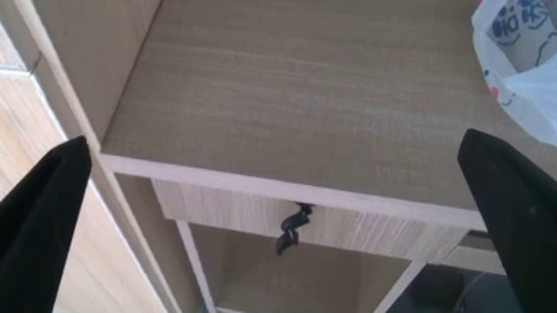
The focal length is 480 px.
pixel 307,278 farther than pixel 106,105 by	56.2 centimeters
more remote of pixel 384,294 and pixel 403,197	pixel 384,294
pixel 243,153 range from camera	39.0 centimeters
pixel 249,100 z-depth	42.0 centimeters
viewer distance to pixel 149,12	45.5 centimeters
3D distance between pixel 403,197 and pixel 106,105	24.8 centimeters
